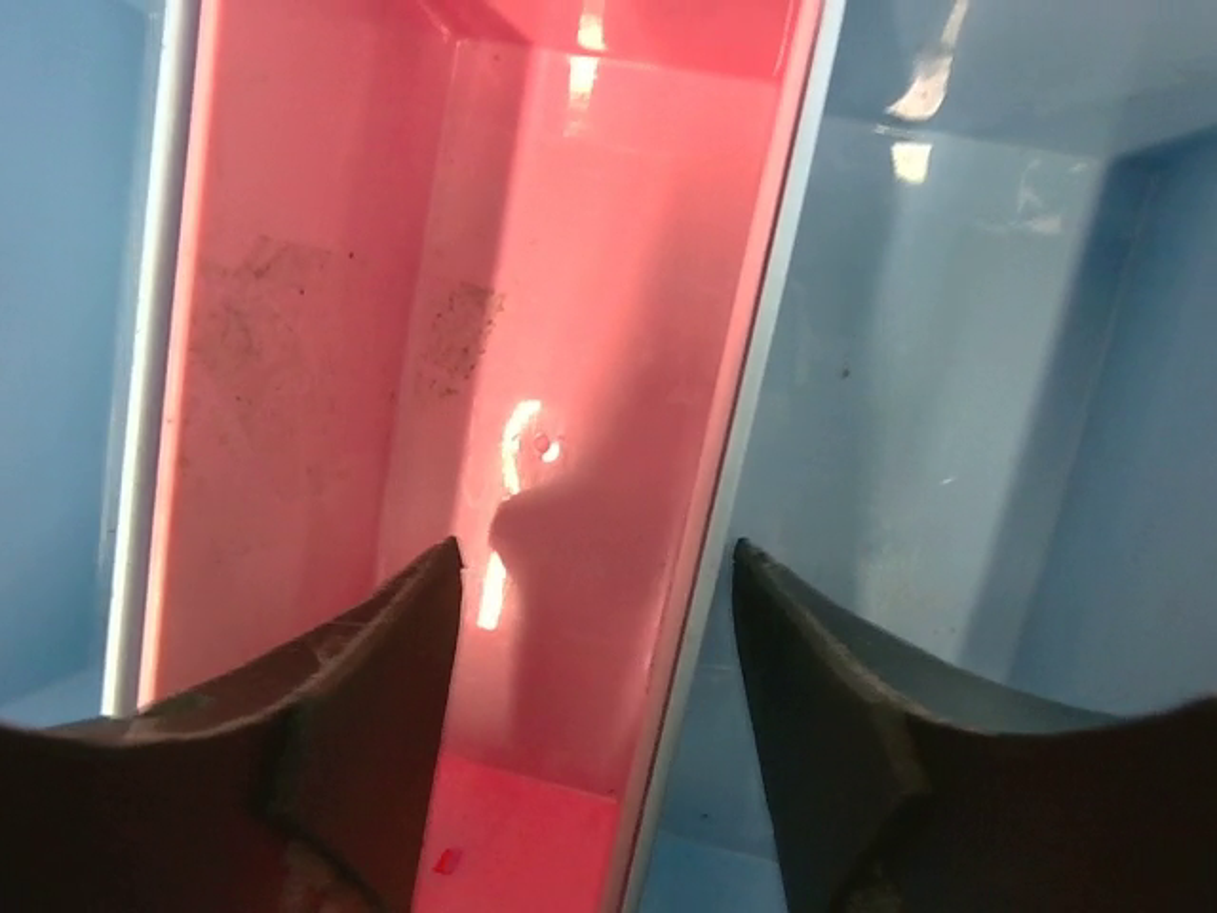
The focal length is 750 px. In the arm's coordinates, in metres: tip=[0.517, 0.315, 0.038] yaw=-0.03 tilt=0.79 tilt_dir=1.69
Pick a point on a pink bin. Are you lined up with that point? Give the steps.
Pink bin: pixel (476, 229)
Where the gripper would land if lowered straight down: (605, 547)
Offset right in the picture: about -0.026 m
Offset up in the picture: about 0.069 m
Picture right, in the arm's axes = (cos(yaw), sin(yaw)) = (cos(-0.03), sin(-0.03)) = (1.000, -0.030)
Picture up, in the arm's axes = (-sin(yaw), cos(yaw)) = (0.030, 1.000)
Move = offset right * picture right + offset up * picture up = -0.026 * (1.000, -0.030) + 0.069 * (0.030, 1.000) = (-0.024, 0.070) m
New position = tip + move = (0.517, 0.315) + (-0.024, 0.070) = (0.493, 0.385) m
Distance to move = sqrt((-0.024)^2 + 0.070^2) = 0.074 m
Lined up (within 0.02 m)? 0.074 >= 0.02, so no
